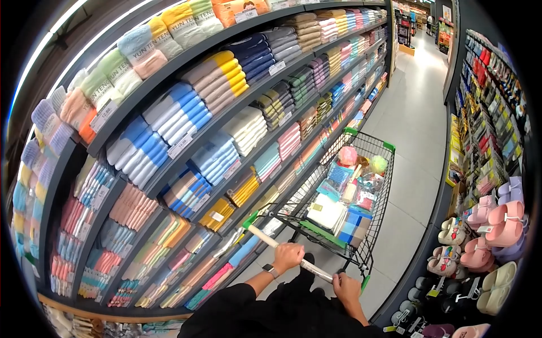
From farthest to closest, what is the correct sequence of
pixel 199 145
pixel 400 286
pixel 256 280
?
pixel 400 286, pixel 199 145, pixel 256 280

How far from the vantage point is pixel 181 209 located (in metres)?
0.71

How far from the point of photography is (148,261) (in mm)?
701

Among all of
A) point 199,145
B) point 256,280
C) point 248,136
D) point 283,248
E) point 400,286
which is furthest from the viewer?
point 400,286

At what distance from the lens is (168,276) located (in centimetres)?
88.6

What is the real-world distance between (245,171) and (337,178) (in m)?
0.58

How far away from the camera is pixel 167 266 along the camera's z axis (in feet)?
2.69

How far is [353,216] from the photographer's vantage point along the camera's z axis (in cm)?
90.1

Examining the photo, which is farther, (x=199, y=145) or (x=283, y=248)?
(x=199, y=145)

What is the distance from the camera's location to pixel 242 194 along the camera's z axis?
39.02 inches

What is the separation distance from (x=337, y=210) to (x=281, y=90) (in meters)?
0.78

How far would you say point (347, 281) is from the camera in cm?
43.9

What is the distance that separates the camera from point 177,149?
0.55 m

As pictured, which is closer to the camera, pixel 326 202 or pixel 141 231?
pixel 141 231

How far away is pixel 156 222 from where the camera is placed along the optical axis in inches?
24.09

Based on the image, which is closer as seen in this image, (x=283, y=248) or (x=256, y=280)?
(x=256, y=280)

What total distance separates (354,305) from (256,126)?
83.2 cm

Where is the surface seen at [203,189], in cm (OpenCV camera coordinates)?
(-29.6, 6.4, 74.1)

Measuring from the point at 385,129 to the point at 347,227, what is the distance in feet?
5.61

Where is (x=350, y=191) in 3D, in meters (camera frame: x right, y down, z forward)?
(0.485, 0.094, 0.963)

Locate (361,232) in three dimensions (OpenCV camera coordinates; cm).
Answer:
(52.1, 32.3, 84.6)

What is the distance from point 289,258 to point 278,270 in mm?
55

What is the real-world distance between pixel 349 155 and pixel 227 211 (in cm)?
84.3
